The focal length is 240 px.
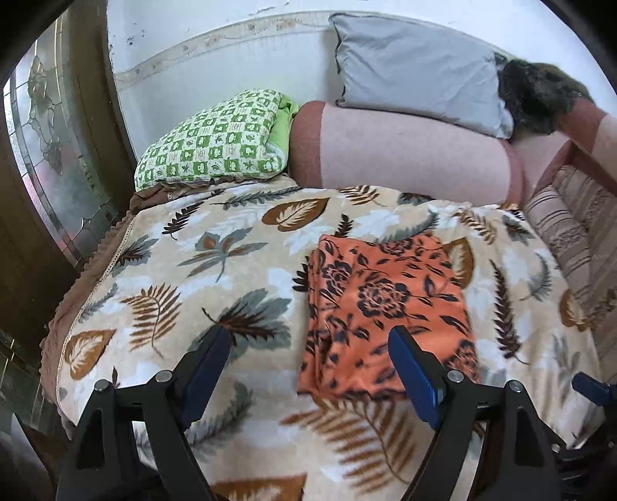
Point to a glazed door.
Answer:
[46,147]

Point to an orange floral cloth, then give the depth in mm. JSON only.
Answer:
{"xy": [386, 308], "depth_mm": 300}

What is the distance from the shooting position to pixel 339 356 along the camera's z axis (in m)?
0.24

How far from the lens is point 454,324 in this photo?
266 millimetres

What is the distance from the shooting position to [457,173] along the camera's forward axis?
0.56 metres

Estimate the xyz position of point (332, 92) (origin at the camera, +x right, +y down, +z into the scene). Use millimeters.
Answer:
(94, -627, 692)

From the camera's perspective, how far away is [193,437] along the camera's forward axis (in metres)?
0.21

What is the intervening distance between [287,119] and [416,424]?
820mm

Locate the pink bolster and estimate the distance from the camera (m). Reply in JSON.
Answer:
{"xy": [405, 150], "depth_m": 0.563}

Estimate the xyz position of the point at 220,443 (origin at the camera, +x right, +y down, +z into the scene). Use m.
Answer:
(-0.107, 0.220, 0.214)

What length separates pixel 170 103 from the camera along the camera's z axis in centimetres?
73.8

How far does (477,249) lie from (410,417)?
15.47 inches

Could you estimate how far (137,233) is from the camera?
0.51 m

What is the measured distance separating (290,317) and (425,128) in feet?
2.13

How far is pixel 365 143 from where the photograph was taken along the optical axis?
0.57 metres

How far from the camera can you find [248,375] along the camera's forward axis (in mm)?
282

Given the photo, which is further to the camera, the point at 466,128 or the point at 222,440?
the point at 466,128

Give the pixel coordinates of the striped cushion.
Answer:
(567, 231)

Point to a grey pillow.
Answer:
[417,69]

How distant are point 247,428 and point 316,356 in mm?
128

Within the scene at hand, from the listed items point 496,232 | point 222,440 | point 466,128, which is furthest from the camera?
point 466,128

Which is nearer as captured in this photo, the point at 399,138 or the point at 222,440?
the point at 222,440

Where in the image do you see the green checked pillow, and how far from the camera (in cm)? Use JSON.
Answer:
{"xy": [212, 139], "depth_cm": 54.1}
